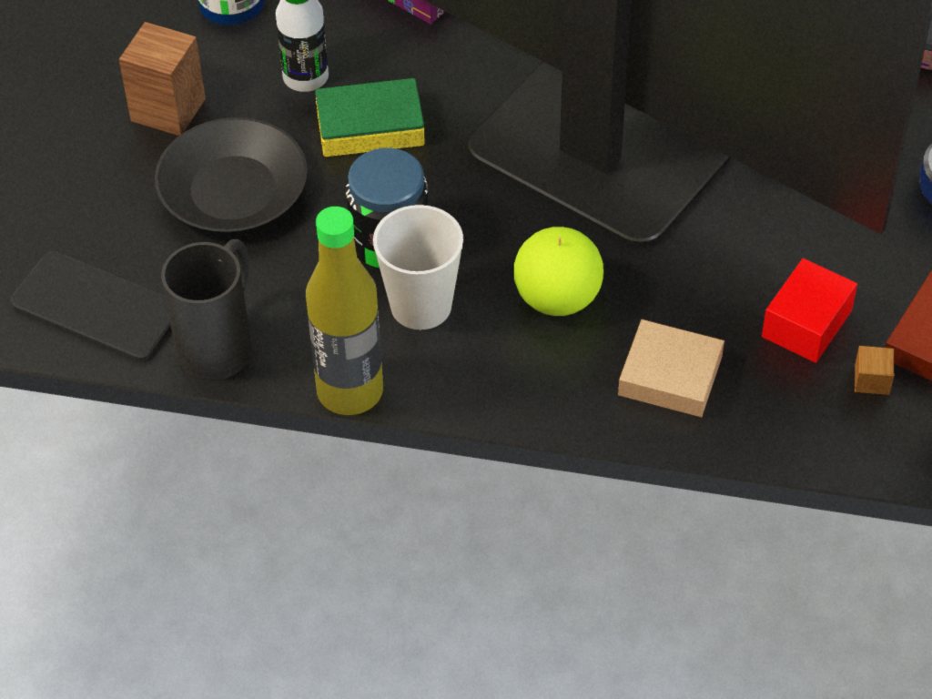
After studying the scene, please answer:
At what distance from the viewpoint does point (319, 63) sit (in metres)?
2.164

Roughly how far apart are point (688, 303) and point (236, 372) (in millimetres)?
419

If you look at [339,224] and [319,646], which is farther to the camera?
[319,646]

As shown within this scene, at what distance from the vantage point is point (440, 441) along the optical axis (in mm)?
1941

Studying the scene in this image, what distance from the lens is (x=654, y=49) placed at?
6.478 ft

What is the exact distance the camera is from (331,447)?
9.823 feet

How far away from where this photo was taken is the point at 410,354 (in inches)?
78.19

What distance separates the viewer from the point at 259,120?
2129 millimetres

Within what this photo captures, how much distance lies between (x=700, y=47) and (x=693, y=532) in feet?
3.609

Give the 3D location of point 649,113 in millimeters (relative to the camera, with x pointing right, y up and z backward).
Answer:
(171, 220, -2041)

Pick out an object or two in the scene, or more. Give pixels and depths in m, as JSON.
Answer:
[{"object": "block", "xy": [874, 369], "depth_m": 1.931}]

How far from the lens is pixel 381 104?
213.1 centimetres

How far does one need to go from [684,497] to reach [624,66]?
1048 mm

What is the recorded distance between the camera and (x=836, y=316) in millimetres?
1963

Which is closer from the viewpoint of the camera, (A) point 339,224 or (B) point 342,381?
(A) point 339,224

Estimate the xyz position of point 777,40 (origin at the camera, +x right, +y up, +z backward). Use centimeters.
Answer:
(26.6, 26.3, -186.6)

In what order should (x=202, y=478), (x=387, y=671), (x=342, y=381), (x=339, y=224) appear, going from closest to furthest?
(x=339, y=224) → (x=342, y=381) → (x=387, y=671) → (x=202, y=478)

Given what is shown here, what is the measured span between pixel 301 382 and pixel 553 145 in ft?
1.186
